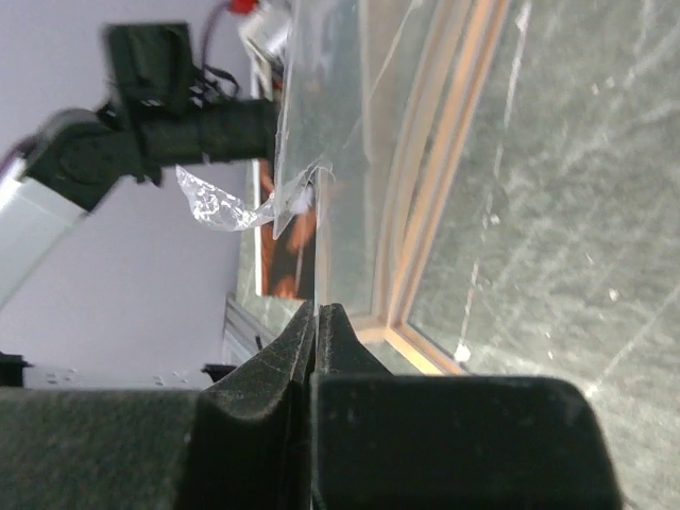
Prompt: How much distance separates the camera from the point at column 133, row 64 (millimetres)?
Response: 357

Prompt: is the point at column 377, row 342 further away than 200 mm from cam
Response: Yes

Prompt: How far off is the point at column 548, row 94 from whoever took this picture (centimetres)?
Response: 35.3

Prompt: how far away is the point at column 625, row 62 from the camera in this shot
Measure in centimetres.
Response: 30.7

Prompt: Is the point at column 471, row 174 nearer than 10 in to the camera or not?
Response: No

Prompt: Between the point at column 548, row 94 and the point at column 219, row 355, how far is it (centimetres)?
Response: 74.6

